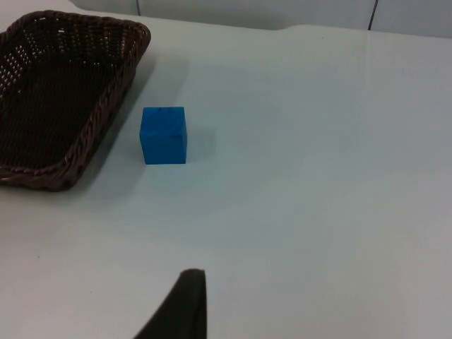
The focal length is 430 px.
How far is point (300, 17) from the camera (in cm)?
71.0
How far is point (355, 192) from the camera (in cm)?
47.7
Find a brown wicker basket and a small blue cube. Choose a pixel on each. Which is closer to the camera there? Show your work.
Brown wicker basket: at (68, 65), depth ≈ 59.3 cm
Small blue cube: at (164, 128), depth ≈ 47.2 cm
Depths: 47.2 < 59.3
Answer: small blue cube
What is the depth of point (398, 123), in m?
0.549
